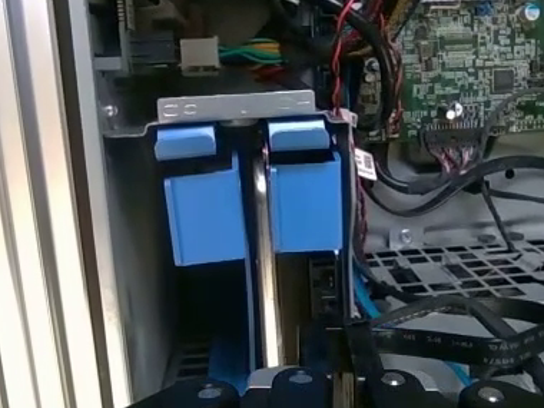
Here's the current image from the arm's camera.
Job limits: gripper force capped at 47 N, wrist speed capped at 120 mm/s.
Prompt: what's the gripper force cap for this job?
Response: The gripper force is capped at 47 N.

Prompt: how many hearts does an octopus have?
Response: An octopus has three hearts.

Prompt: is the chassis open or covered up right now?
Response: It's open, with the parts and wiring inside exposed.

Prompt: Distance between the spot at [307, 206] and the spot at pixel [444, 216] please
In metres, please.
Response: Best guess: 0.181 m.

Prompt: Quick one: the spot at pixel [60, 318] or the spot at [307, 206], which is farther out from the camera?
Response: The spot at pixel [60, 318], by depth.

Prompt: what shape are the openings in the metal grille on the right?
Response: They're roughly rectangular slots.

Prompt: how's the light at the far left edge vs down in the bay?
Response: The metal at the far left is very bright, while the inside of the bay is dark.

